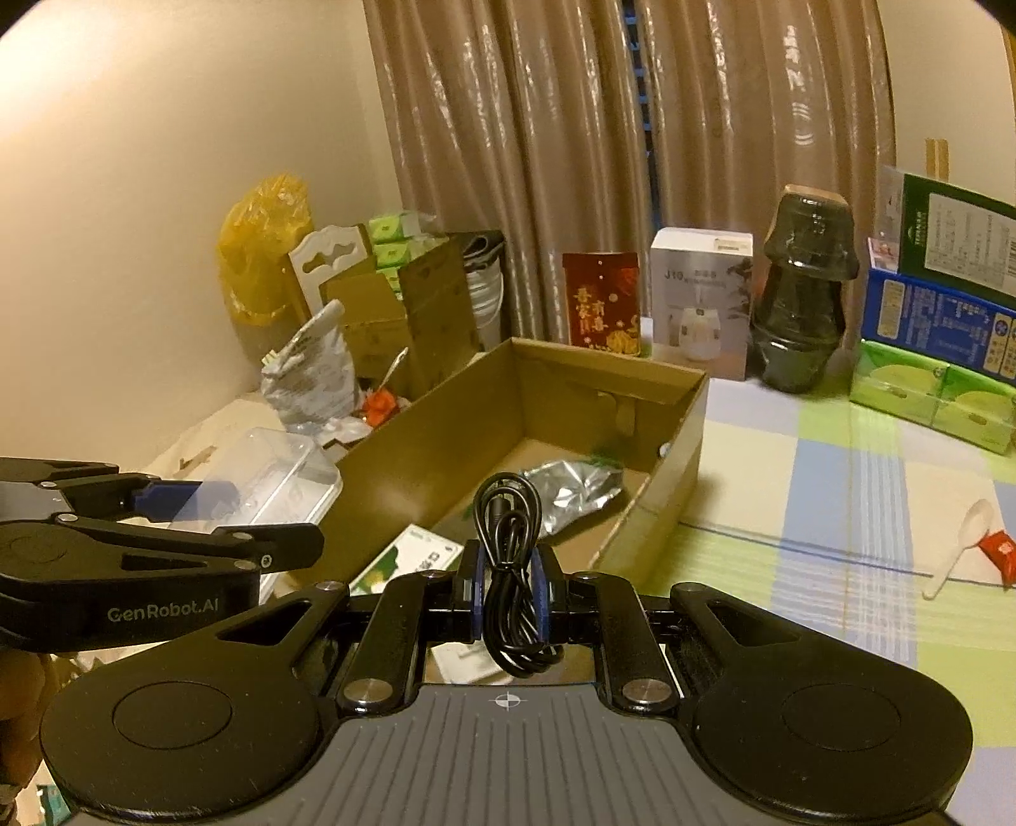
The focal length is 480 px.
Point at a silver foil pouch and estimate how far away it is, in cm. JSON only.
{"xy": [572, 490], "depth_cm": 42.6}
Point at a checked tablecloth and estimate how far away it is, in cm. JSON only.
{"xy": [826, 509], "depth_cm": 38.7}
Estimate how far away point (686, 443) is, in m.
0.346
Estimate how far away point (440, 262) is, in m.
1.268
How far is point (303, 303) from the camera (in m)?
1.255
